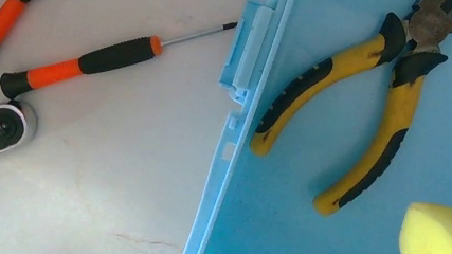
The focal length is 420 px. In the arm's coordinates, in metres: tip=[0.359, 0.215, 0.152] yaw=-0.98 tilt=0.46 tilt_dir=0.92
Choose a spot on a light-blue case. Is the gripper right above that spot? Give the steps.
Light-blue case: pixel (329, 246)
Spot straight below the gripper: (219, 161)
Error right in the picture ≈ 0.051 m
Error up in the picture ≈ -0.060 m
Picture right, in the arm's axes = (cos(yaw), sin(yaw)) = (cos(-0.98), sin(-0.98)) = (0.557, -0.830)
Picture up, in the arm's axes = (-sin(yaw), cos(yaw)) = (0.830, 0.557)
Move = error right × picture right + error up × picture up = 0.051 × (0.557, -0.830) + (-0.060) × (0.830, 0.557) = (-0.021, -0.076) m
Goal = tip + move = (0.359, 0.215) + (-0.021, -0.076) = (0.338, 0.139) m
Length of the move = √((-0.021)² + (-0.076)²) = 0.079 m
Lined up (within 0.02 m)? 0.079 ≥ 0.02, so no
